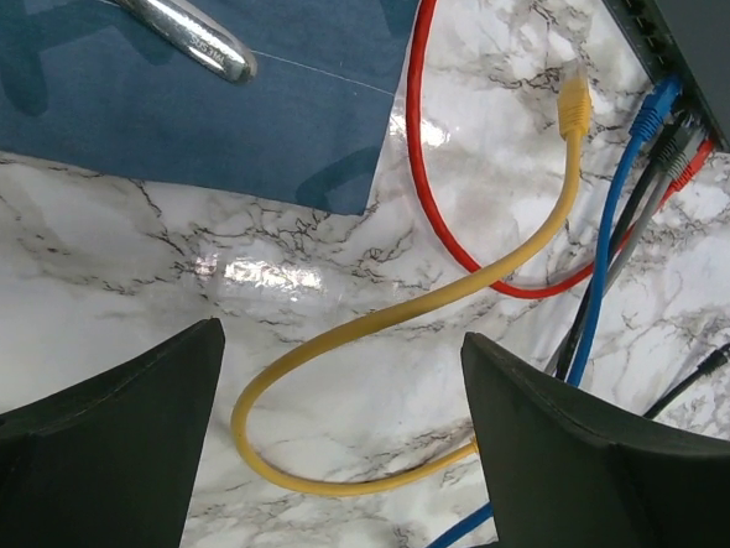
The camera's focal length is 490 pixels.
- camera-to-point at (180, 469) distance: 11.4cm
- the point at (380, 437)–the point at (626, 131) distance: 22.2cm
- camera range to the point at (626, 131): 27.8cm
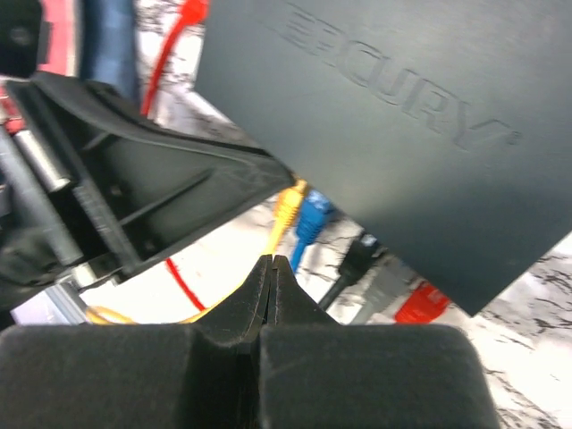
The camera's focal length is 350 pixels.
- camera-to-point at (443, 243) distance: 11.4cm
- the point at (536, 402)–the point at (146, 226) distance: 18.1cm
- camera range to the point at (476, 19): 9.0cm
